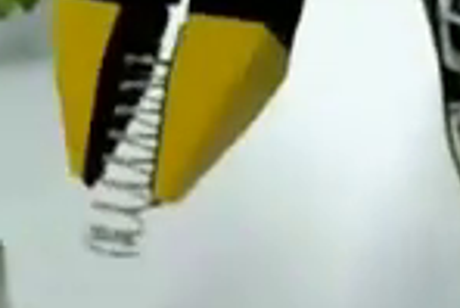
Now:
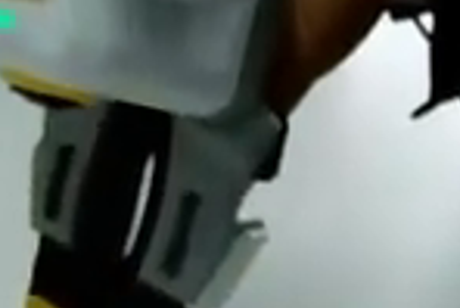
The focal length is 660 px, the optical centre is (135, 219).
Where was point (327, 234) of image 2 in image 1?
[234, 240]
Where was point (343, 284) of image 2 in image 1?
[254, 291]
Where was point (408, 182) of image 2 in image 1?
[316, 174]
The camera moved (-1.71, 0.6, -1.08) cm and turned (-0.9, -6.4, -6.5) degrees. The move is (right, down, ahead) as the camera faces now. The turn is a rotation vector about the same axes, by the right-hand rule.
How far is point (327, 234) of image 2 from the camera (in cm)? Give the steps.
In image 1: (234, 240)
Lens distortion: too large to triangulate
Depth by eye ≈ 38.7 cm
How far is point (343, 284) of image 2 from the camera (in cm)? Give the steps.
In image 1: (254, 291)
Lens distortion: too large to triangulate
Depth by eye ≈ 33.9 cm
